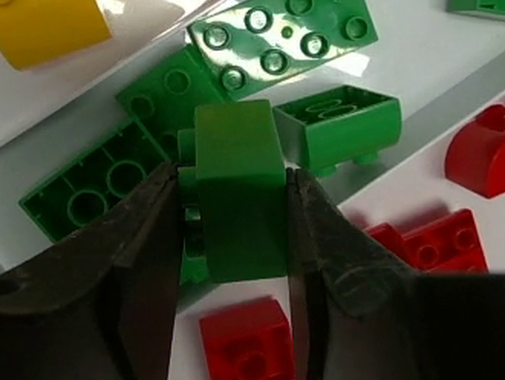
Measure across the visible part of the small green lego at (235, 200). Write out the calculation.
True span ≈ 4.4 cm
Opposite edges: (227, 104), (242, 279)
Span in pixels = √((242 - 227)² + (279 - 104)²) = 176 px
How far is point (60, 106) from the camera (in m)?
0.197
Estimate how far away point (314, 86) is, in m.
0.229
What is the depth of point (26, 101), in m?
0.212
